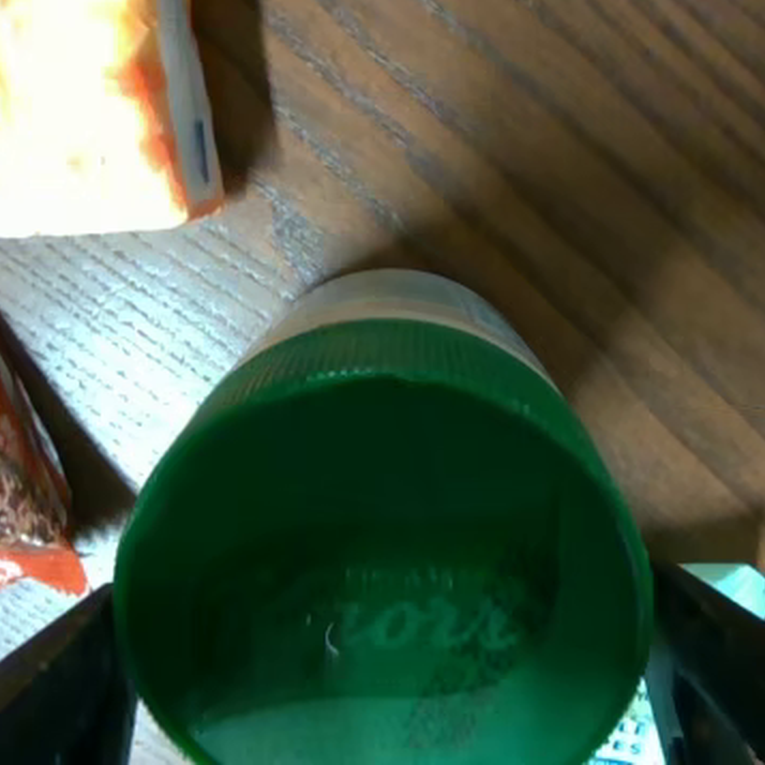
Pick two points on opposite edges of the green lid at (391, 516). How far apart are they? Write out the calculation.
Physical span: about 5.6 cm
Edges: (131, 516), (628, 516)
Apparent span = 628 - 131 = 497 px
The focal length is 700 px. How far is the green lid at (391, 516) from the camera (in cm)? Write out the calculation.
Distance = focal length * physical span / apparent span = 700 * 5.6 / 497 = 7.9 cm
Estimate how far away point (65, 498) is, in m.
0.167
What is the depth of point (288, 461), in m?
0.080
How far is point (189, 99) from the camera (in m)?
0.130
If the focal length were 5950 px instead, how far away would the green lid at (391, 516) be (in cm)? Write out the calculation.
Distance = focal length * physical span / apparent span = 5950 * 5.6 / 497 = 67.0 cm
